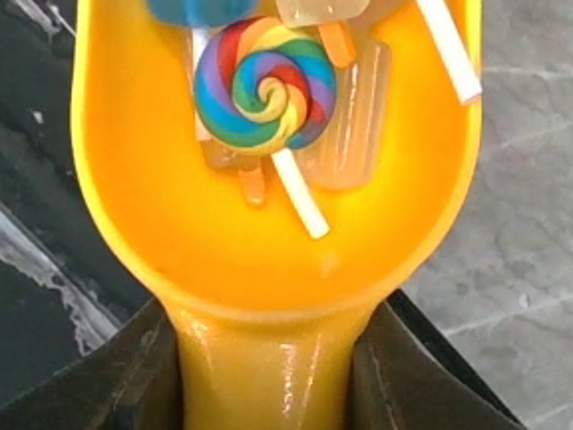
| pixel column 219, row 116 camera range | 0.13m |
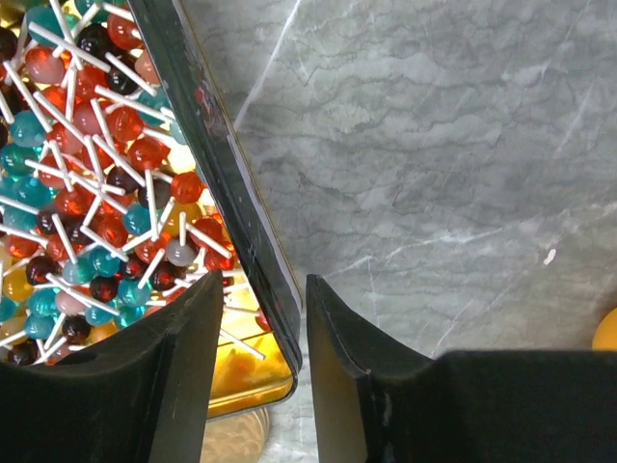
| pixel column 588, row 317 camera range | 0.22m |
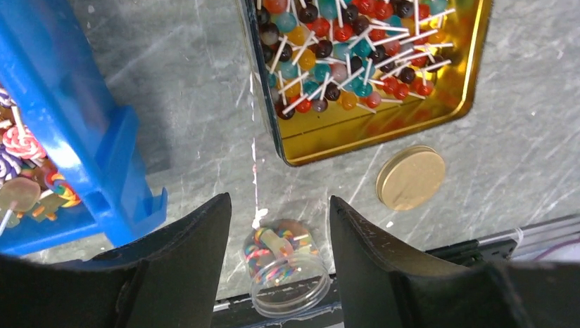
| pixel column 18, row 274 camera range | 0.04m |
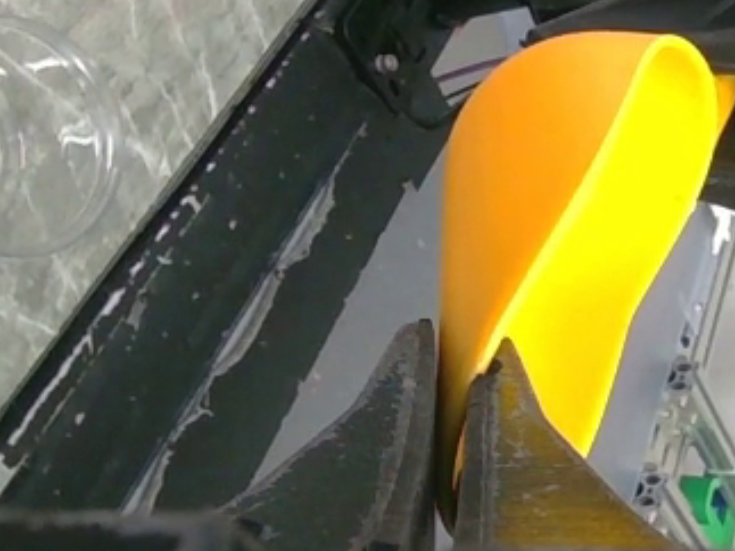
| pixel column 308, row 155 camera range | 0.53m |
